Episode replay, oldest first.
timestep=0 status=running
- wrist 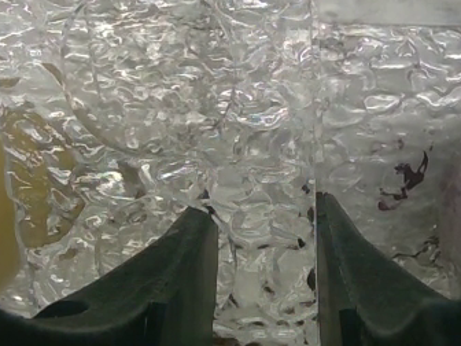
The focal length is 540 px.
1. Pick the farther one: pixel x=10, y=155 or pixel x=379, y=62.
pixel x=379, y=62
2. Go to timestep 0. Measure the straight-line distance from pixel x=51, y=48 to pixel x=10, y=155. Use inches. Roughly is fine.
1
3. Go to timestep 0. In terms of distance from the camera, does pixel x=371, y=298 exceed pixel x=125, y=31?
No
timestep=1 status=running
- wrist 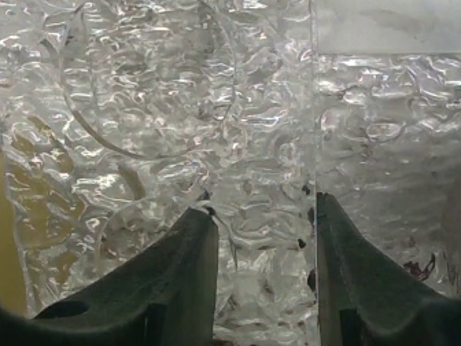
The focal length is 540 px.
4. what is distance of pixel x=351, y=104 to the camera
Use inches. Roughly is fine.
7
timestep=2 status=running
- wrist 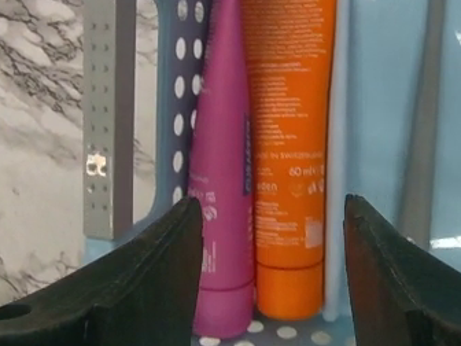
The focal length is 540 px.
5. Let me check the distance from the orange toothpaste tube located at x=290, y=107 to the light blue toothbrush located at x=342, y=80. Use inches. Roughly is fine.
1
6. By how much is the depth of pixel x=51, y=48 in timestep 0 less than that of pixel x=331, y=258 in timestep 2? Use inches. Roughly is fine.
4
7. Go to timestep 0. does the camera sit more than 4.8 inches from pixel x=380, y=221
Yes
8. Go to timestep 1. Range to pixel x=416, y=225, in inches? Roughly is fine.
7
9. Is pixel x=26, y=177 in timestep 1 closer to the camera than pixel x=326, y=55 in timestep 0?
Yes
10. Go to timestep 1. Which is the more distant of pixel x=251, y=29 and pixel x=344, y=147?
pixel x=344, y=147
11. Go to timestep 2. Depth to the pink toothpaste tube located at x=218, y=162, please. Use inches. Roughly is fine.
8
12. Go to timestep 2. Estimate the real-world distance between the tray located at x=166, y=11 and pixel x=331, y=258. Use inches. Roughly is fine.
5
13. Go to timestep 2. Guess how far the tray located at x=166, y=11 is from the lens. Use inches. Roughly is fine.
8
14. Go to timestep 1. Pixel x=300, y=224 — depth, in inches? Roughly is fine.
5
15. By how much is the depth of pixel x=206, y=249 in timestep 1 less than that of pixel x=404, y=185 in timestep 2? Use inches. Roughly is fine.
5
